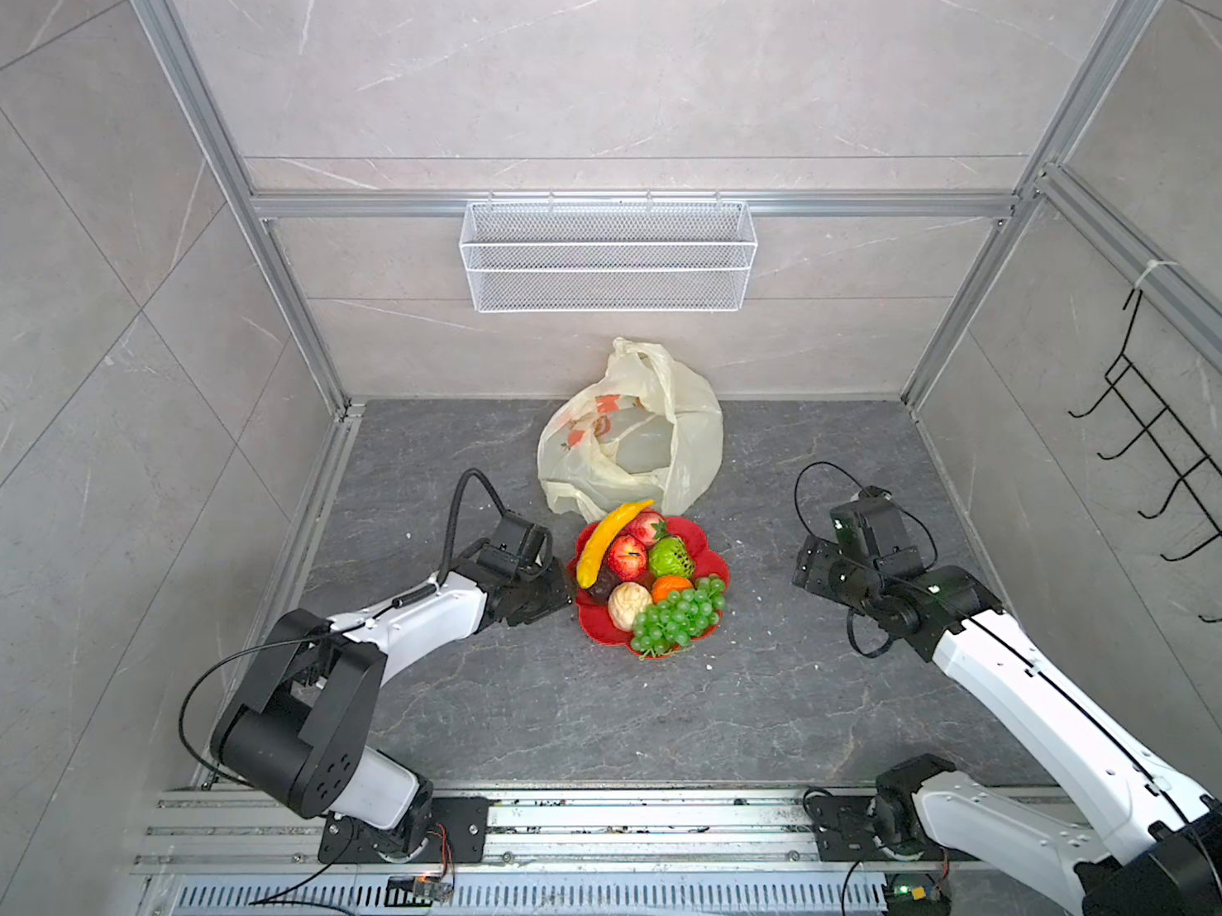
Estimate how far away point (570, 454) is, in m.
1.082
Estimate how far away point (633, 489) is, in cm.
108.5
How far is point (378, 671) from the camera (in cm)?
46.1
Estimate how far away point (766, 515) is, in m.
1.053
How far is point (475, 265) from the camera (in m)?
0.896
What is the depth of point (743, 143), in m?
0.876
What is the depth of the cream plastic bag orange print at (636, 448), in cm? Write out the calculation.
Opposite edges: (573, 393), (698, 503)
Actual span ≈ 30.1 cm
Span in the image = √((698 - 573)² + (503 - 393)²) = 167 px
Focal length ≈ 600 px
Depth = focal length × actual span / span in the image = 600 × 30.1 / 167 = 108.1 cm
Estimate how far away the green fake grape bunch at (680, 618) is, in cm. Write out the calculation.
Opposite edges: (632, 646), (729, 591)
Actual span ≈ 16.2 cm
Span in the image = √((729 - 632)² + (646 - 591)²) = 112 px
Depth = focal length × actual span / span in the image = 600 × 16.2 / 112 = 86.8 cm
